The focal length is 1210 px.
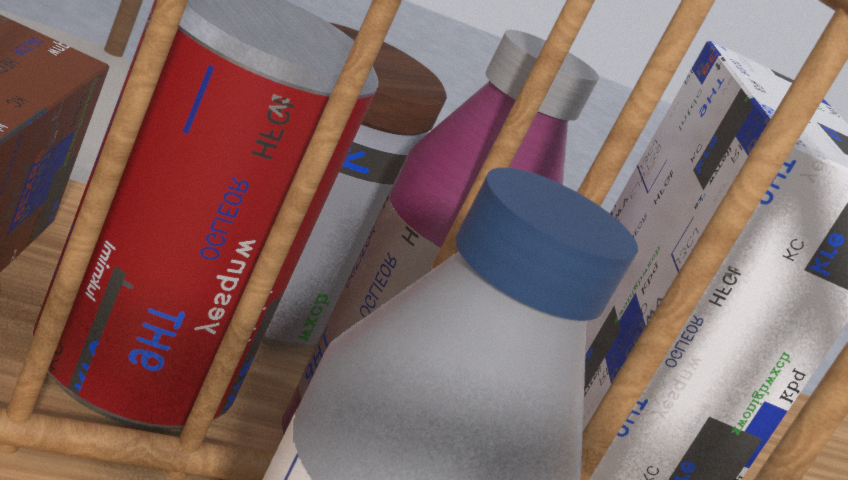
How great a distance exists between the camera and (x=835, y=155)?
27.7 centimetres

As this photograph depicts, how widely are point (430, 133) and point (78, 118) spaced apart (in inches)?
5.06

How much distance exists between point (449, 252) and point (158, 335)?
8.5 cm

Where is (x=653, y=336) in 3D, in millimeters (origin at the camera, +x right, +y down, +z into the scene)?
(47, 20, 247)

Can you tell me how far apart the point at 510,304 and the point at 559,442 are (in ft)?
0.091

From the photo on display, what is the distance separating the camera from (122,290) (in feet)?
1.108

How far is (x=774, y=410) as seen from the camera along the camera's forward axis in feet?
0.967

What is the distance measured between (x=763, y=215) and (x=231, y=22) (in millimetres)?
146

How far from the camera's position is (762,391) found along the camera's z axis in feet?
0.960

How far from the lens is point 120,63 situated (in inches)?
68.77

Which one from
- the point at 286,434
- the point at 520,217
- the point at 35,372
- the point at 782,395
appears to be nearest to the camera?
the point at 520,217

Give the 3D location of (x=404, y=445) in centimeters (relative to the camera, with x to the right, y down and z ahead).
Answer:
(-0.3, 3.5, 20.8)

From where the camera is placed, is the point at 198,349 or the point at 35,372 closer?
the point at 35,372

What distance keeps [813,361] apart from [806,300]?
0.017 m

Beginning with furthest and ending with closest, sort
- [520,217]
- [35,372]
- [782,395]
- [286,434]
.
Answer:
[35,372] > [782,395] > [286,434] > [520,217]

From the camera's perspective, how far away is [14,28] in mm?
408

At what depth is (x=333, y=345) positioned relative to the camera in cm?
23.0

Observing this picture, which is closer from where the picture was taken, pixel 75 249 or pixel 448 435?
pixel 448 435

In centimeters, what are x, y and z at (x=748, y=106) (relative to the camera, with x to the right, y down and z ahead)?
(8.0, -3.3, 29.7)

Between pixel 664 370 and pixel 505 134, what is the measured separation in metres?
0.075

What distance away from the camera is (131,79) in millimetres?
284

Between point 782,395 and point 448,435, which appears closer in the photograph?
point 448,435

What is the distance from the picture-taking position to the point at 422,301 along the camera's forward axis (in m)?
0.217
